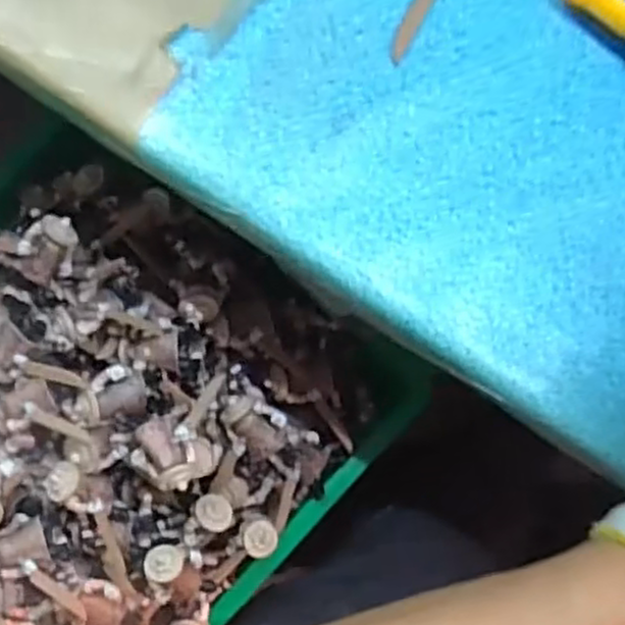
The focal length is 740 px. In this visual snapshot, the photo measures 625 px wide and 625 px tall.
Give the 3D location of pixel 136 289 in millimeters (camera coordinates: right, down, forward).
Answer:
(-128, -16, 525)

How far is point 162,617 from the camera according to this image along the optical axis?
0.508 m

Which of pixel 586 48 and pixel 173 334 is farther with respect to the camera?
pixel 173 334

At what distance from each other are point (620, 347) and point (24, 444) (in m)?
0.338

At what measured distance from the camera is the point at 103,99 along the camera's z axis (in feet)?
1.301

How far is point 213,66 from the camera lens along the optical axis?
0.405 metres

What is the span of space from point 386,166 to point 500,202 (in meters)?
0.059

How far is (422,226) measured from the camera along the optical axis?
1.342 feet

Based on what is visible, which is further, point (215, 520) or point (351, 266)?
point (215, 520)

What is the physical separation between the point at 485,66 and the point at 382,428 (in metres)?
0.282

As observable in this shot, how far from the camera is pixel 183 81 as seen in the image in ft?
1.317

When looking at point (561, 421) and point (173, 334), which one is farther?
point (173, 334)

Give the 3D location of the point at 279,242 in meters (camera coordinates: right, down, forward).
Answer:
(-0.020, -0.034, 0.401)

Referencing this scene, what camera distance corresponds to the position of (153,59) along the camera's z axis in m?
0.398

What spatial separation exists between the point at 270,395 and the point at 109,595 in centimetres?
18.6

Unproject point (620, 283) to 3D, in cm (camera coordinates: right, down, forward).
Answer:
(14.6, -0.9, 42.1)

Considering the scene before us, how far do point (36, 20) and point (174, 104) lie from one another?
3.33 inches

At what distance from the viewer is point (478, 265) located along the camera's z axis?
40.8cm

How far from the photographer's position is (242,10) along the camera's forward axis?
0.412 metres

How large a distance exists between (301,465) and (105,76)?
30.5 cm

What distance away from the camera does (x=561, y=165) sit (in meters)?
0.423
